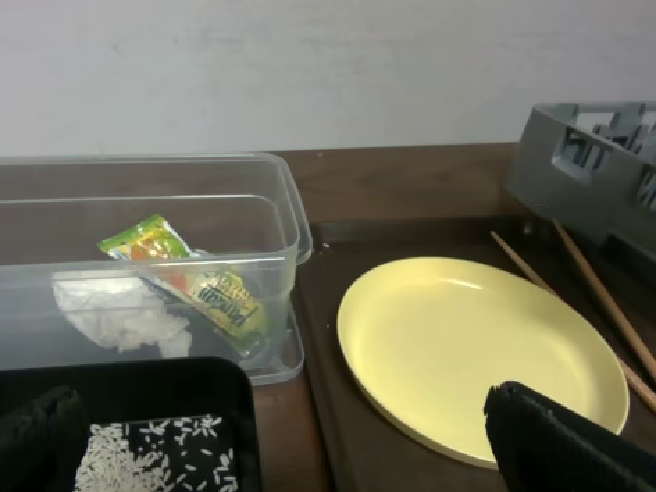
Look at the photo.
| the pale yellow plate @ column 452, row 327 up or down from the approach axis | Down. |
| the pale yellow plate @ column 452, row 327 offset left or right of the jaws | Right 12.6cm. |
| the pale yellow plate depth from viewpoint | 33.7cm. |
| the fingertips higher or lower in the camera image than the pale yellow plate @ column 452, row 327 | Lower. |
